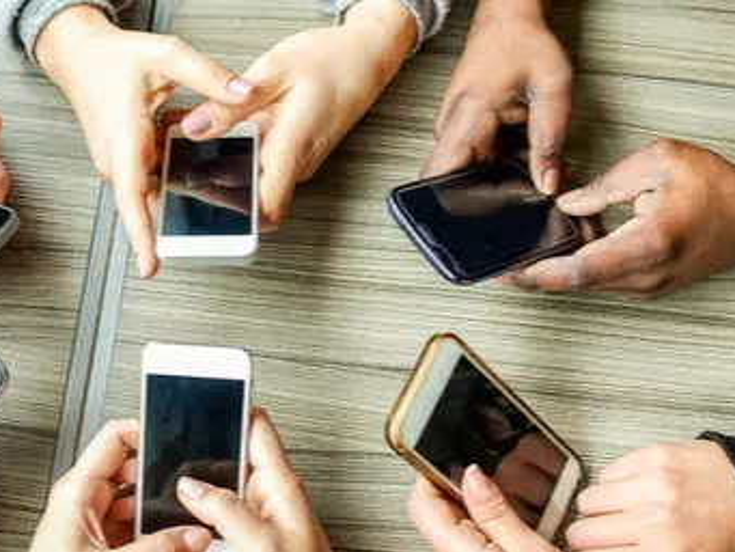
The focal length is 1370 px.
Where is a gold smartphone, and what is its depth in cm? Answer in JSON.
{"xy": [481, 434], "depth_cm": 76.3}
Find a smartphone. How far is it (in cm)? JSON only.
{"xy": [190, 434], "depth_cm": 76.5}
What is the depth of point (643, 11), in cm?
91.5
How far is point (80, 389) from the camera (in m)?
0.81
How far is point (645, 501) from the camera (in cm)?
75.8
